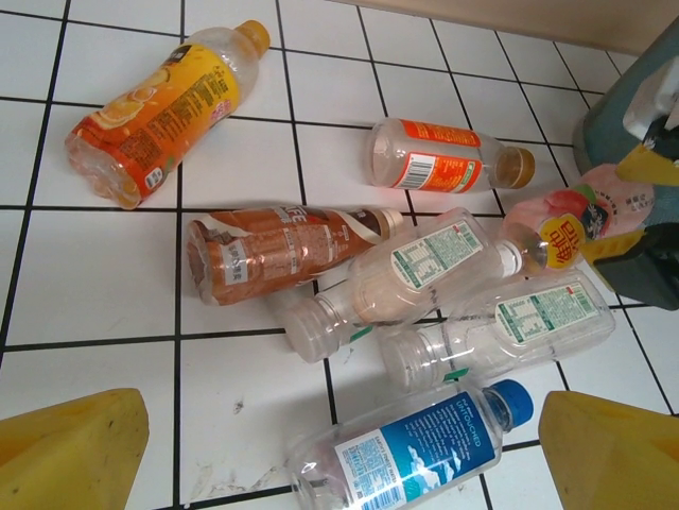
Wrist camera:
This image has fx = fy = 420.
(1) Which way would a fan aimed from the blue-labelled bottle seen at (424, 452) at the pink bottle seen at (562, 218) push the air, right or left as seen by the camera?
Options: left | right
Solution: right
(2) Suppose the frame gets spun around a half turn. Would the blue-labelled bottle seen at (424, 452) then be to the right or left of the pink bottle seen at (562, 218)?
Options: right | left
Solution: right
